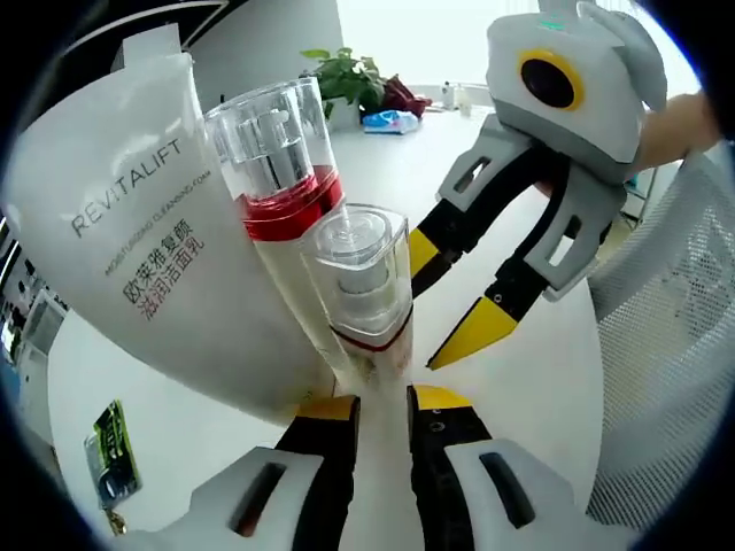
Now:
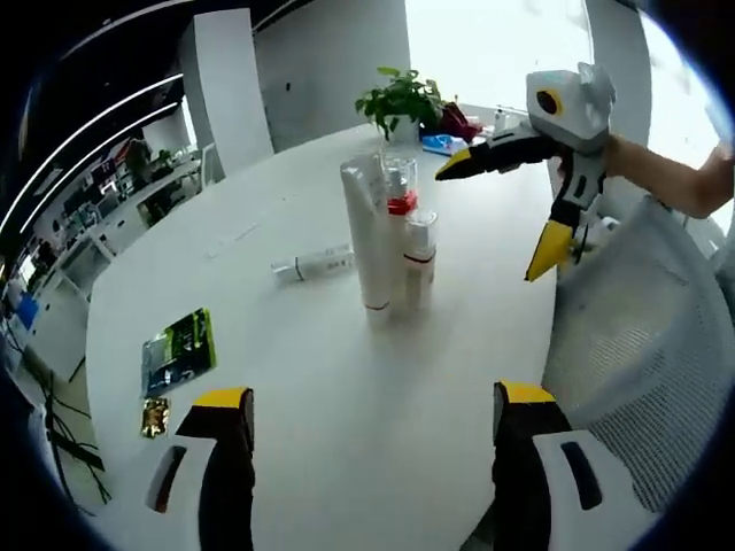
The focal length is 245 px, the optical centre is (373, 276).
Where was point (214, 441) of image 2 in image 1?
on the gripper
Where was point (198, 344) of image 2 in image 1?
[120, 452]
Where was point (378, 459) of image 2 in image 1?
out of view
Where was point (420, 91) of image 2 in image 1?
[356, 68]
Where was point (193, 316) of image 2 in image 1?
[110, 411]
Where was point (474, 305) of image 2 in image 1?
[486, 365]
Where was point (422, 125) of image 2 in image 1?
[361, 108]
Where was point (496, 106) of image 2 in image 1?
[441, 82]
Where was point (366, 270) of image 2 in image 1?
[236, 407]
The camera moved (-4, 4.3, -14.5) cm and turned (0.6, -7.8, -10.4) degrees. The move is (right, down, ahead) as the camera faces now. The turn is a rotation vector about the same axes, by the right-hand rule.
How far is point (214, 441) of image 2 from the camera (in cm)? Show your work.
In image 1: it moves with the camera, so can't triangulate
Estimated depth ~ 5.4 cm
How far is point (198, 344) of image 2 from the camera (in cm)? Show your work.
In image 1: (120, 452)
Lens distortion: too large to triangulate
Estimated depth ~ 26.6 cm
